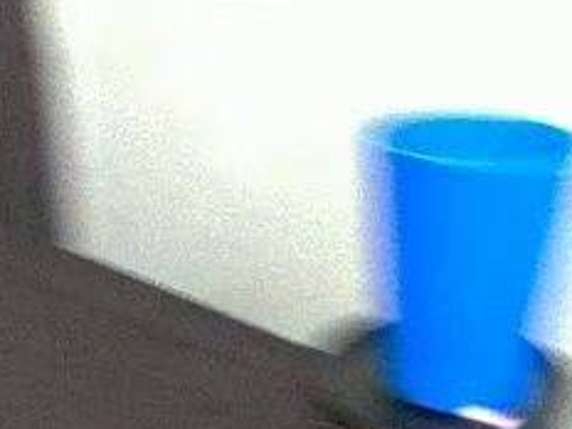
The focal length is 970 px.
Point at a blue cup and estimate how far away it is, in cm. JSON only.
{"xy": [467, 186], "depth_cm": 26.0}
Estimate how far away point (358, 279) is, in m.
0.85
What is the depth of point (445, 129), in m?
0.32
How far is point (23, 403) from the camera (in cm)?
47.9
